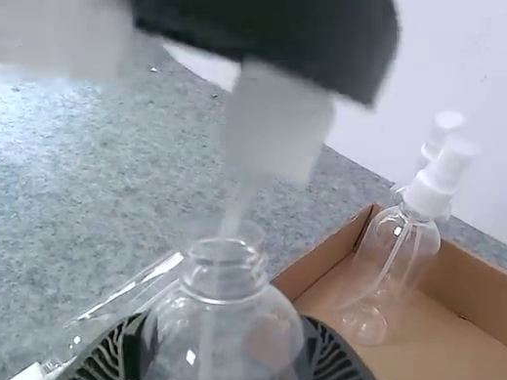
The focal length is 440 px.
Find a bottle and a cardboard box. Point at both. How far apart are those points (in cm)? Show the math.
Bottle: pixel (222, 356), depth ≈ 10.9 cm
Cardboard box: pixel (458, 368), depth ≈ 30.0 cm
Difference across the image ≈ 16.7 cm
Depth difference = 30.0 - 10.9 = 19.1 cm
Straight-line distance = sqrt(difference across the image^2 + depth difference^2) = sqrt(16.7^2 + 19.1^2) = 25.4 cm
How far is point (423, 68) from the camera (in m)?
0.42
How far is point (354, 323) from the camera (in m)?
0.30
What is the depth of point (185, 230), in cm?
35.1
